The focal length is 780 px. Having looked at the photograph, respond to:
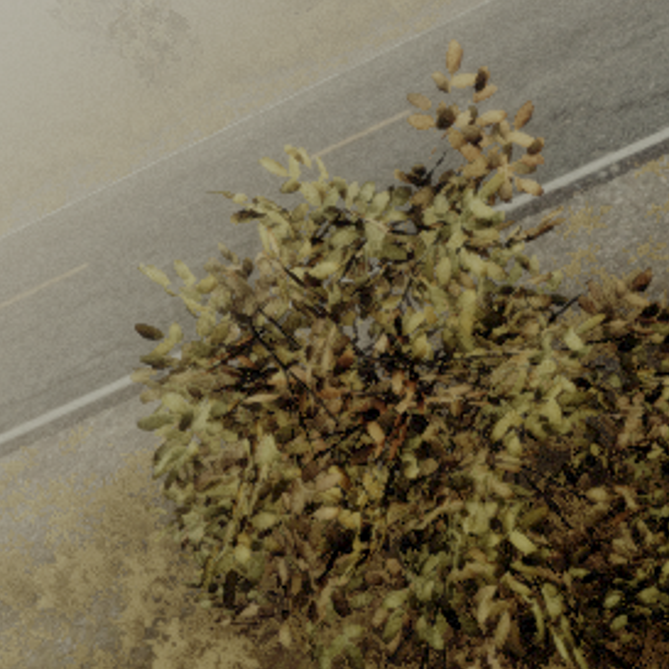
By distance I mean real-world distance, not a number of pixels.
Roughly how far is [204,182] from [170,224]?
119cm

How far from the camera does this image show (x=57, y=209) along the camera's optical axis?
17.0 m

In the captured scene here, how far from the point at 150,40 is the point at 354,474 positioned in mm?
18998

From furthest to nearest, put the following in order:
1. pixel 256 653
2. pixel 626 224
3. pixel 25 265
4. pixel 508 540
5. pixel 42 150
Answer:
pixel 42 150
pixel 25 265
pixel 626 224
pixel 256 653
pixel 508 540

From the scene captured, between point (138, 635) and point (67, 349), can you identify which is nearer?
point (138, 635)

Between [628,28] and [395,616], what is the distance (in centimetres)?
978

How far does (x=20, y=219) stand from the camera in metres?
18.1

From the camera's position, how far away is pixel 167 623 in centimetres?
715

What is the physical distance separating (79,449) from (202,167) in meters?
6.41

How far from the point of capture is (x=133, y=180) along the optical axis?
1606 centimetres

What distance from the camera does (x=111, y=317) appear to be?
1177cm

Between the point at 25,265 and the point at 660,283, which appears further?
the point at 25,265

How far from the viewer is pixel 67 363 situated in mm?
11396

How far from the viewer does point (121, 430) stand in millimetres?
9896

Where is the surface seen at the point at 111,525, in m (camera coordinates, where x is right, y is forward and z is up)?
(-2.02, 7.85, -1.76)

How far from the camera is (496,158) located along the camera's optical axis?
431 cm

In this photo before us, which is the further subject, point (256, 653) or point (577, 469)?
point (256, 653)

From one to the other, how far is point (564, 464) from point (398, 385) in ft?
9.42

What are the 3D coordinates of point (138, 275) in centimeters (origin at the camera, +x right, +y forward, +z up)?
(-285, 1233, 93)

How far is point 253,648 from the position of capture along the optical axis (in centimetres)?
658

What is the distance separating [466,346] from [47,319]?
10.2m

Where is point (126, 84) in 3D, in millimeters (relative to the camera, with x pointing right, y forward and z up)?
(-5541, 22245, 6941)

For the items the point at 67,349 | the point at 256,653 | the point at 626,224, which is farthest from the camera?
the point at 67,349
